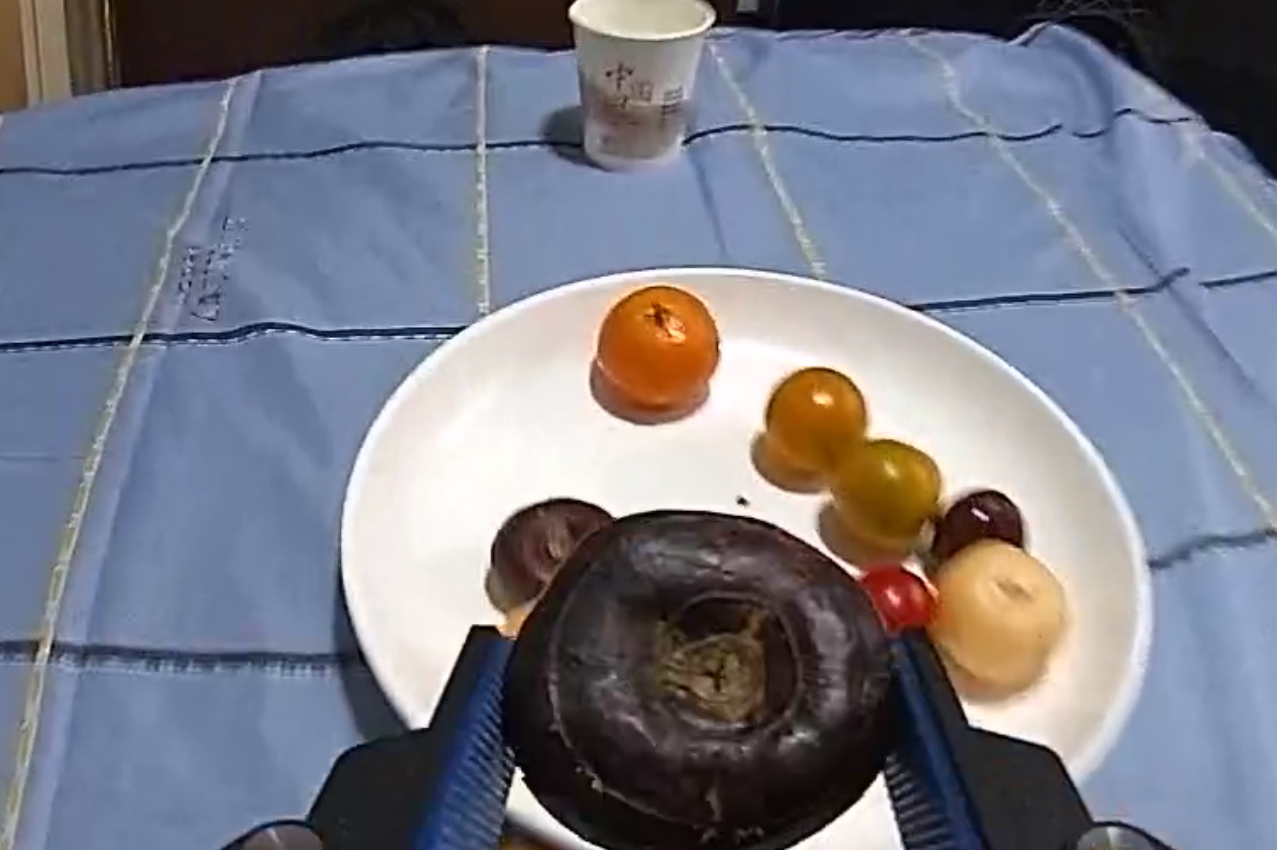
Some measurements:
Is the orange round fruit at (x=658, y=341) narrow enough to fit between fingers that open to 100 mm?
A: Yes
B: No
Answer: A: Yes
Toward the paper cup in the image: is the white plate at (x=498, y=425) moved up or down?
A: down
B: up
Answer: B: up
Which is it in the photo: is the paper cup up or down from the orange round fruit at (x=658, y=341)?
A: down
B: up
Answer: B: up
